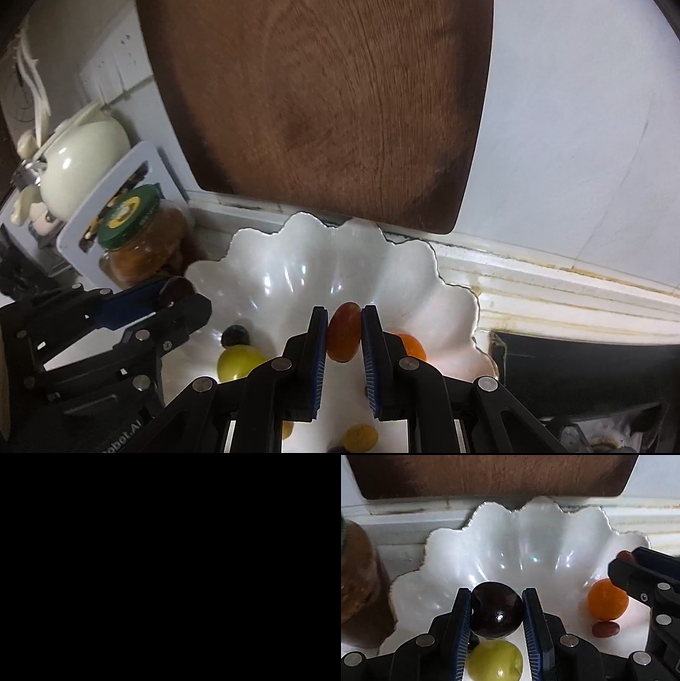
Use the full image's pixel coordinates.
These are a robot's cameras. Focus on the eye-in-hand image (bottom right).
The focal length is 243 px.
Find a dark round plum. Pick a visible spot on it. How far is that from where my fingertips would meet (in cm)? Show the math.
Where the fingertips would meet: pixel (496, 596), depth ≈ 13.1 cm
Dark round plum: pixel (496, 611), depth ≈ 10.9 cm
Ahead = object depth - fingertip depth = 10.9 - 13.1 = -2.2 cm
Right of the fingertips ≈ 0.1 cm
Down from the fingertips ≈ 0.2 cm
Total distance = √(ahead² + right² + down²) = √((-2.2)² + 0.1² + 0.2²) = 2.2 cm
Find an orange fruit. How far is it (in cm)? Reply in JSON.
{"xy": [608, 600], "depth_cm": 21.7}
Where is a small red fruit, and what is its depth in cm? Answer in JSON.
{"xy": [606, 629], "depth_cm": 21.7}
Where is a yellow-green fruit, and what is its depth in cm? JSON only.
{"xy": [495, 664], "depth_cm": 17.0}
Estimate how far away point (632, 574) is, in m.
0.123
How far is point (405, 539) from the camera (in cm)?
29.6
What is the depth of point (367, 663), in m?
0.068
